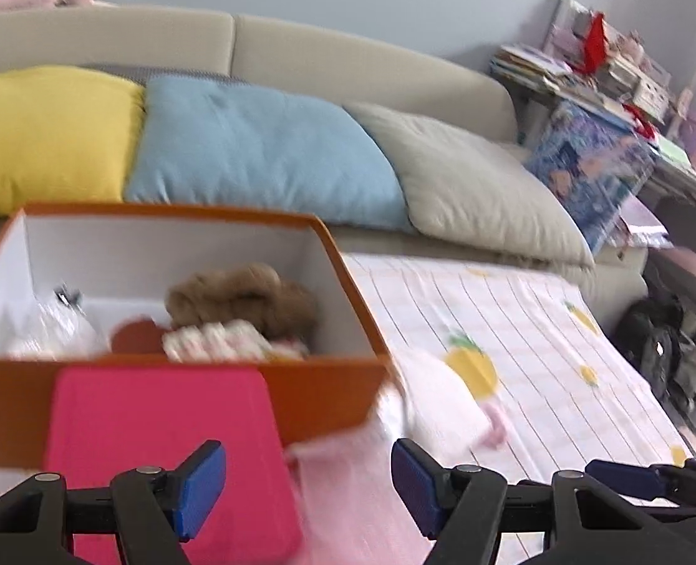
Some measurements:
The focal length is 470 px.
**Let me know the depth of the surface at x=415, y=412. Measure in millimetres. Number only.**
352

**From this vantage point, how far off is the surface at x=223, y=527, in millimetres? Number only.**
179

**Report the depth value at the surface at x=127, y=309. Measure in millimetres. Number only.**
441

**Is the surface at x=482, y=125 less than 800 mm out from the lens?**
No.

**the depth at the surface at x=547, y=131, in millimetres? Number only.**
1109

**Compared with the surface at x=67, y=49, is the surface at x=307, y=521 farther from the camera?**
No.

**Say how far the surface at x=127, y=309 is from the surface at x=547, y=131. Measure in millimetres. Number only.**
1096

